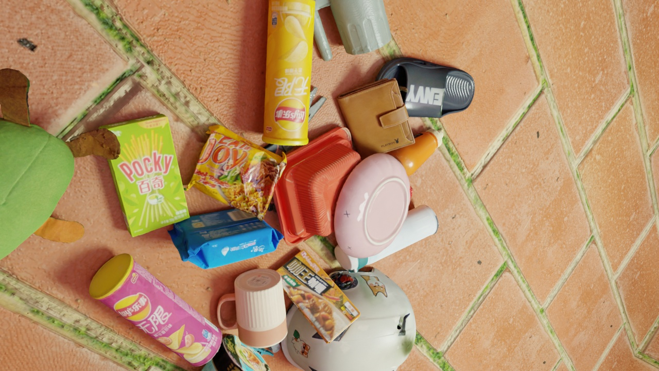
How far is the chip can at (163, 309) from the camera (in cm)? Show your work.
Edges: (100, 268), (219, 349)
True span across the view ≈ 21.3 cm
Span in pixels = √((219 - 100)² + (349 - 268)²) = 144 px
Focal length ≈ 470 px
Distance from the camera = focal length × true span / span in pixels = 470 × 21.3 / 144 = 69.5 cm
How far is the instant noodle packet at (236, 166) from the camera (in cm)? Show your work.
Edges: (200, 154), (274, 186)
True span across the view ≈ 12.0 cm
Span in pixels = √((274 - 200)² + (186 - 154)²) = 81 px
Distance from the camera = focal length × true span / span in pixels = 470 × 12.0 / 81 = 69.6 cm
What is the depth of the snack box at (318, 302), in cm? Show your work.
Edges: (287, 261), (344, 331)
True span across the view ≈ 15.7 cm
Span in pixels = √((344 - 287)² + (331 - 261)²) = 90 px
Distance from the camera = focal length × true span / span in pixels = 470 × 15.7 / 90 = 82.0 cm
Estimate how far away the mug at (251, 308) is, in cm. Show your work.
Edges: (253, 269), (254, 347)
True span across the view ≈ 13.2 cm
Span in pixels = √((254 - 253)² + (347 - 269)²) = 78 px
Distance from the camera = focal length × true span / span in pixels = 470 × 13.2 / 78 = 79.5 cm
